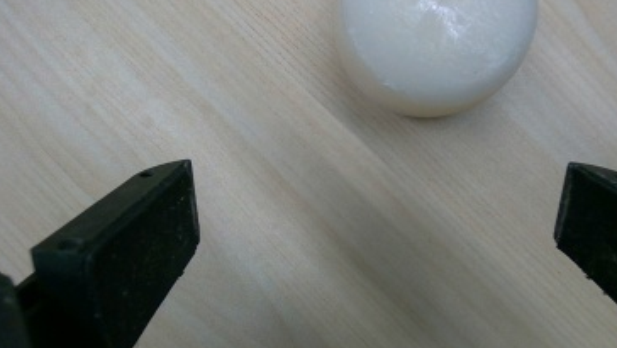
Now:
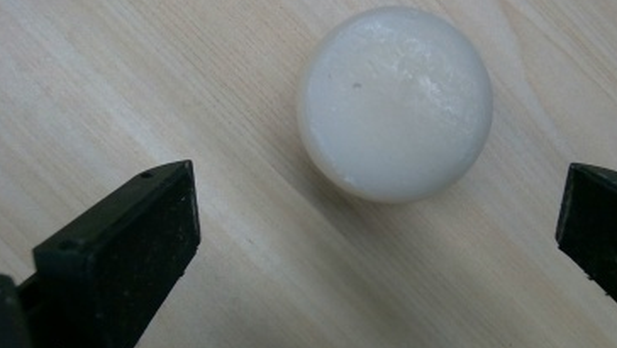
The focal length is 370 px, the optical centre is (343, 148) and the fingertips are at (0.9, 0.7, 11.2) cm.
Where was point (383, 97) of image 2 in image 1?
[421, 0]
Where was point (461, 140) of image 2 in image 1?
[504, 40]
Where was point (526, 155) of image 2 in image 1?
[573, 76]
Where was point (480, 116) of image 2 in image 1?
[522, 19]
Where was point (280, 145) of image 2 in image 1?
[316, 71]
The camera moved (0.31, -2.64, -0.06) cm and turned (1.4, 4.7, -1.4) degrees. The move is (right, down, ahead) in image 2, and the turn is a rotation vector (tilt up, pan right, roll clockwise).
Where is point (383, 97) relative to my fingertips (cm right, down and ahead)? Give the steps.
Same point in image 1: (421, 0)
Lens distortion: small
Without the rotation = (421, 0) rotated by (-1.4, -4.7, 1.4) degrees = (393, 14)
Parallax in y = 14 - 97 = -83 px
Pixels from centre = 14 - 148 = -134 px
Depth = (focal length * move down - pixels from centre * move ahead) / parallax = (370 * (-2.64) - (-134) * (-0.06)) / (-83) = (-976.8 - 8.04) / (-83) = -984.84 / (-83) = 11.9 cm
Right of the camera = (x - centre x) * depth / focal length = (383 - 343) * 11.9 / 370 = 1.3 cm
Down from the camera = (y - centre y) * depth / focal length = (97 - 148) * 11.9 / 370 = -1.6 cm
From the fingertips = (right, down, depth) - fingertips = (1.3, -1.6, 11.9) - (0.9, 0.7, 11.2) = (0.4, -2.3, 0.7) cm
Between the fingers? no
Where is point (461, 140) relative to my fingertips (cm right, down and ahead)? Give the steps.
Same point in image 1: (504, 40)
Lens distortion: small
Without the rotation = (504, 40) rotated by (-1.4, -4.7, 1.4) degrees = (471, 56)
Parallax in y = 56 - 140 = -84 px
Pixels from centre = 56 - 148 = -92 px
Depth = (focal length * move down - pixels from centre * move ahead) / parallax = (370 * (-2.64) - (-92) * (-0.06)) / (-84) = (-976.8 - 5.52) / (-84) = -982.32 / (-84) = 11.7 cm
Right of the camera = (x - centre x) * depth / focal length = (461 - 343) * 11.7 / 370 = 3.7 cm
Down from the camera = (y - centre y) * depth / focal length = (140 - 148) * 11.7 / 370 = -0.3 cm
From the fingertips = (right, down, depth) - fingertips = (3.7, -0.3, 11.7) - (0.9, 0.7, 11.2) = (2.8, -1.0, 0.5) cm
Between the fingers? maybe
